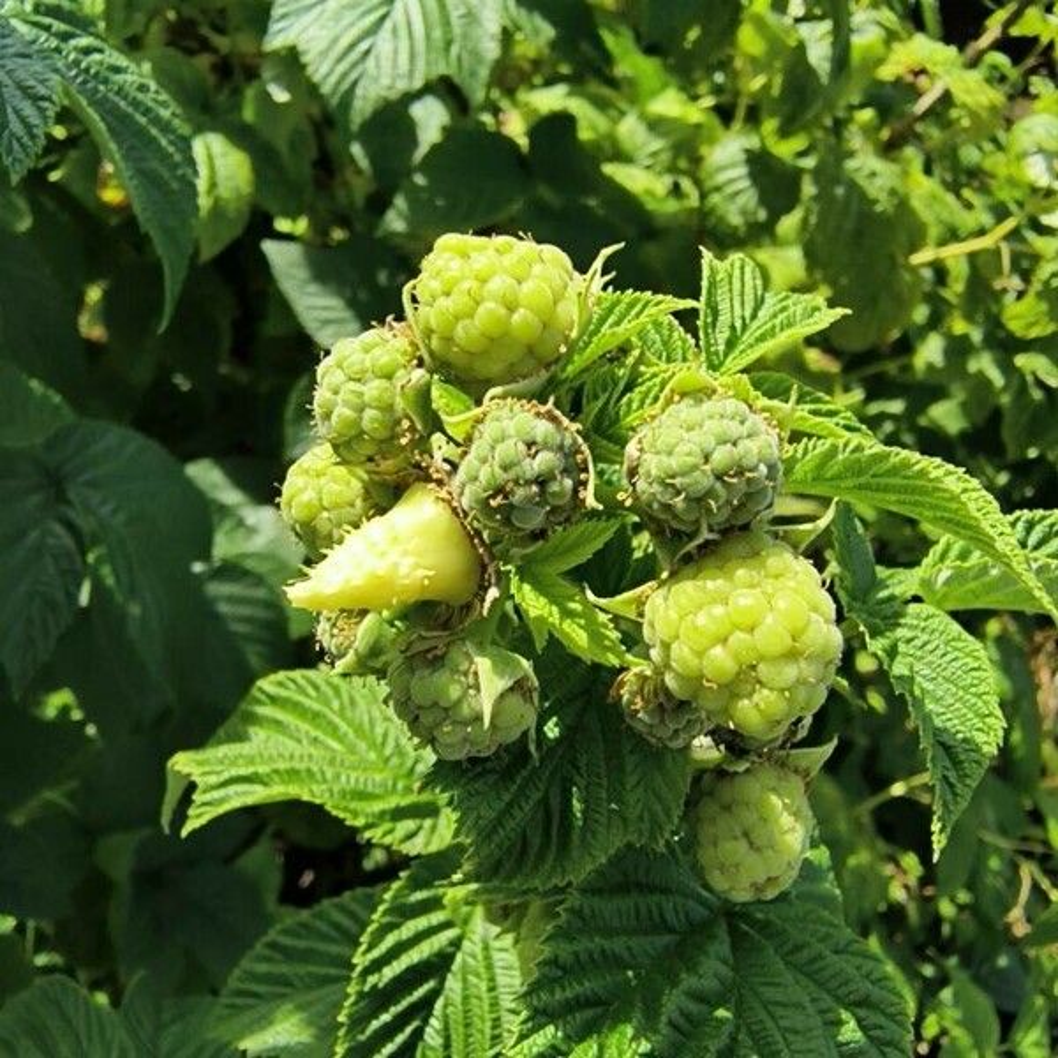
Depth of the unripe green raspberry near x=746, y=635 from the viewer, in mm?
Around 245 mm.
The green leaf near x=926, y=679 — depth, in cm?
Its depth is about 27.8 cm.
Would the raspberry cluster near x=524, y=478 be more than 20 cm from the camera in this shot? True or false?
True.
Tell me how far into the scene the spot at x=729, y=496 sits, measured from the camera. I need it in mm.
The spot at x=729, y=496 sits about 245 mm away.
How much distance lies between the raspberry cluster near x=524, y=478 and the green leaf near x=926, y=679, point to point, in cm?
roughly 6.0 cm
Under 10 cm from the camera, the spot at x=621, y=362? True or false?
False.
